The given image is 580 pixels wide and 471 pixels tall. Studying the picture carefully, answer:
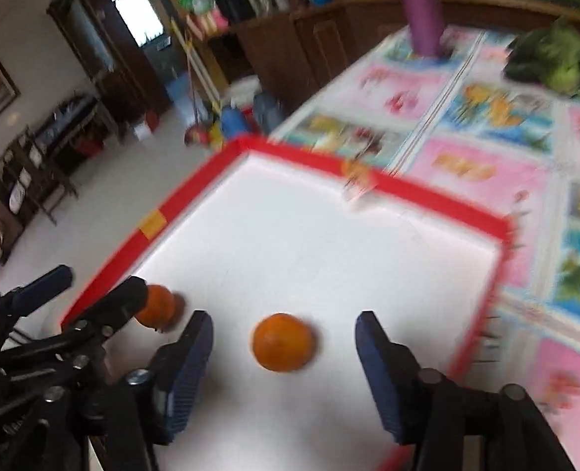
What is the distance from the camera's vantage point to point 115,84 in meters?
3.085

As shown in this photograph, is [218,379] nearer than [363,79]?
Yes

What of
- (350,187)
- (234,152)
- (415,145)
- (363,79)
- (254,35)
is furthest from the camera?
(254,35)

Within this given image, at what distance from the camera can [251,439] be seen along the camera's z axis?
0.144m

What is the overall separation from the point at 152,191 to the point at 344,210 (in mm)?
2022

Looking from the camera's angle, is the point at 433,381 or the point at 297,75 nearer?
the point at 433,381

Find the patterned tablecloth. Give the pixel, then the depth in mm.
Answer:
(461, 160), 231 mm

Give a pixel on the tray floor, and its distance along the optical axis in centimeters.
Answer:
(337, 249), 21.0 centimeters

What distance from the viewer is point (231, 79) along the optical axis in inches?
73.76

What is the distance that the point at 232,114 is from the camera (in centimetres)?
154.9

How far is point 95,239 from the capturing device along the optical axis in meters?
1.864

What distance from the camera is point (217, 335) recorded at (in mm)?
194

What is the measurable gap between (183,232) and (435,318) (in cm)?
22.0

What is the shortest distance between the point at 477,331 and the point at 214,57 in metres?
2.084

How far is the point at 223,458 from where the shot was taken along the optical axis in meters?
0.140

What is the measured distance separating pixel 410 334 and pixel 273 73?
1616 mm

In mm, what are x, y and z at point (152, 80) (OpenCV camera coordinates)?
(-1566, -1790, 2941)

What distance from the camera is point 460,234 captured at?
186 millimetres

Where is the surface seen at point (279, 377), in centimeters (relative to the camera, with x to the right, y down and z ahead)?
(-0.6, 8.2, 16.5)

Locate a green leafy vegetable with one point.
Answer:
(551, 55)
